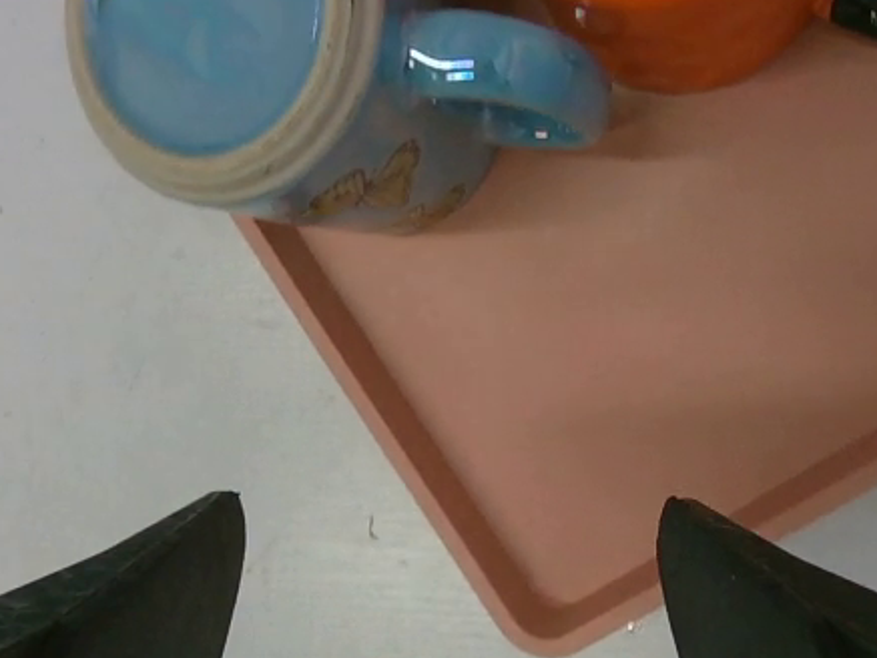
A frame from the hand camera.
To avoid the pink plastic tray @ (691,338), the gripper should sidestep left.
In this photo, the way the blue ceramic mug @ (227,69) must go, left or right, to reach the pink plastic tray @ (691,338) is right.
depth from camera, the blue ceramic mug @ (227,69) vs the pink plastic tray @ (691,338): closer
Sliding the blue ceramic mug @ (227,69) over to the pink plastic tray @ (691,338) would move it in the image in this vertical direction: down.
